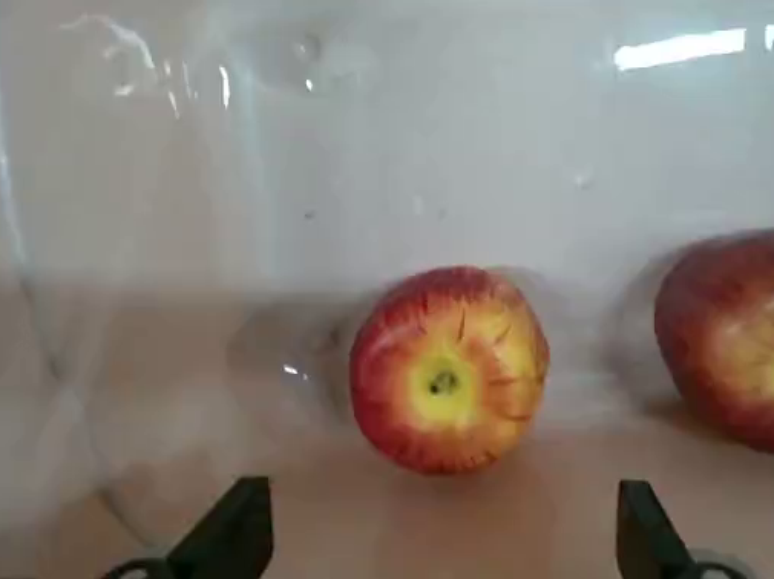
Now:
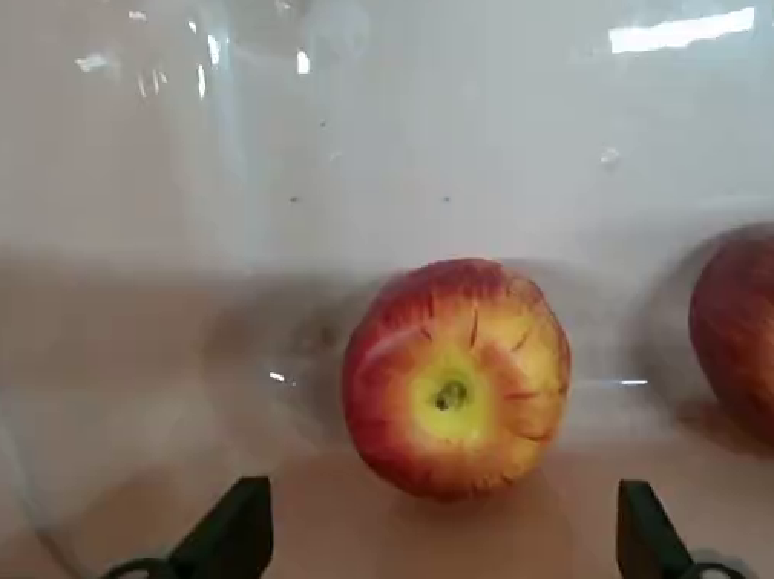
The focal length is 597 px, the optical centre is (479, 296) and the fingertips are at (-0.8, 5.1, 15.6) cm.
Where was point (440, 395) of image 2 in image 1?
[433, 382]
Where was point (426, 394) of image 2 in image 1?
[422, 381]
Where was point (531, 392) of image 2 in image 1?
[511, 379]
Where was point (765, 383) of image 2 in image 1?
[709, 373]
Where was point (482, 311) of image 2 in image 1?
[469, 310]
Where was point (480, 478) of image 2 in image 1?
[468, 454]
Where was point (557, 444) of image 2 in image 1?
[535, 426]
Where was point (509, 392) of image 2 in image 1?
[492, 379]
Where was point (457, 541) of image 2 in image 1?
[448, 509]
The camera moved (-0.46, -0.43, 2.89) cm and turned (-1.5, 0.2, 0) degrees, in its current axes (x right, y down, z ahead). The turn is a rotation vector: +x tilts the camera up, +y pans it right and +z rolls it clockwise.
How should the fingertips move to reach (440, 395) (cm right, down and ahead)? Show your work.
Same point in image 1: (433, 382)
Lens distortion: small
With the camera's turn undone = (433, 382) rotated by (1.5, -0.2, 0) degrees = (431, 366)
Disparity in y = 366 - 395 = -29 px
Pixels from centre = 366 - 296 = 70 px
Depth = (focal length * move down - pixels from centre * move ahead) / disparity = (597 * (-0.43) - 70 * 2.89) / (-29) = (-256.71 - 202.3) / (-29) = -459.01 / (-29) = 15.8 cm
Right of the camera = (x - centre x) * depth / focal length = (440 - 479) * 15.8 / 597 = -1.0 cm
Down from the camera = (y - centre y) * depth / focal length = (395 - 296) * 15.8 / 597 = 2.6 cm
Offset = (right, down, depth) - fingertips = (-1.0, 2.6, 15.8) - (-0.8, 5.1, 15.6) = (-0.2, -2.5, 0.2) cm
Would closing now pinch that exact spot? no
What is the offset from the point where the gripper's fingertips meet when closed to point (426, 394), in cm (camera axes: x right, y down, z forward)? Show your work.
Same point in image 1: (422, 381)
Lens distortion: small
With the camera's turn undone = (422, 381) rotated by (1.5, -0.2, 0) degrees = (420, 365)
Disparity in y = 365 - 394 = -29 px
Pixels from centre = 365 - 296 = 69 px
Depth = (focal length * move down - pixels from centre * move ahead) / disparity = (597 * (-0.43) - 69 * 2.89) / (-29) = (-256.71 - 199.41) / (-29) = -456.12 / (-29) = 15.7 cm
Right of the camera = (x - centre x) * depth / focal length = (426 - 479) * 15.7 / 597 = -1.4 cm
Down from the camera = (y - centre y) * depth / focal length = (394 - 296) * 15.7 / 597 = 2.6 cm
Offset = (right, down, depth) - fingertips = (-1.4, 2.6, 15.7) - (-0.8, 5.1, 15.6) = (-0.6, -2.5, 0.1) cm
Would closing now pinch that exact spot? no
